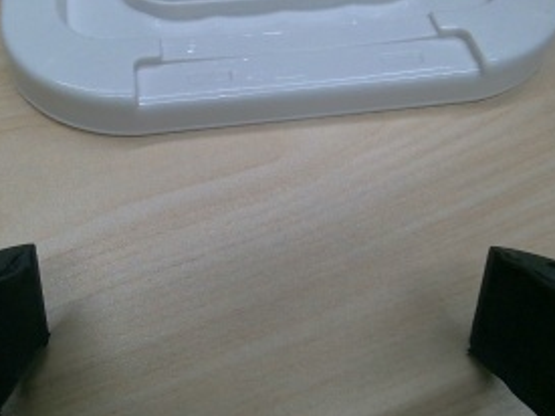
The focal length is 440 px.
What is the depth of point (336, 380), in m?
0.093
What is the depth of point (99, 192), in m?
0.113
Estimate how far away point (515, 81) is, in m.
0.123
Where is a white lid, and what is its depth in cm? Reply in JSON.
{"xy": [277, 89], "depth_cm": 11.5}
